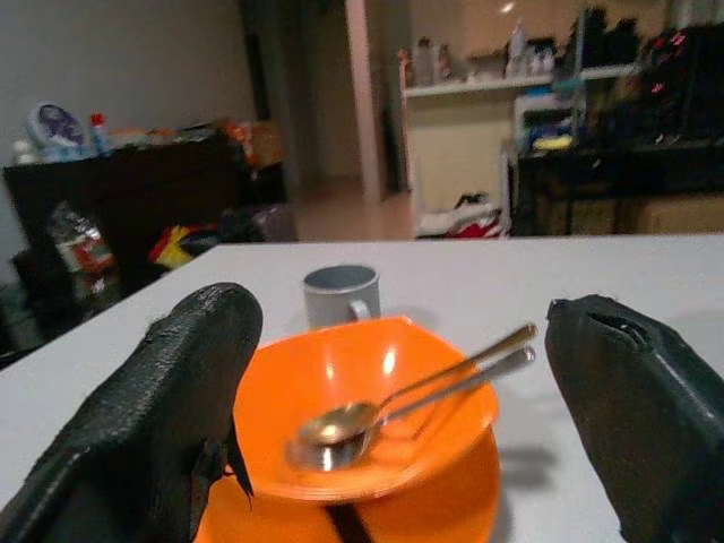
From the viewpoint, the surface at (332, 390) is farther than the surface at (511, 500) by approximately 0.076m.
In camera coordinates, the surface at (691, 370) has a depth of 0.065m.
The distance separating the surface at (382, 420) and the surface at (332, 390) is roughly 0.056m.
Straight-line distance, the surface at (691, 370) to the surface at (606, 480): 0.028m.
From where the picture was taken, the surface at (606, 480) is about 0.080m away.
In camera coordinates, the surface at (189, 281) has a depth of 0.758m.
Taking depth into account, the surface at (445, 316) and the surface at (189, 281) are 0.442m apart.
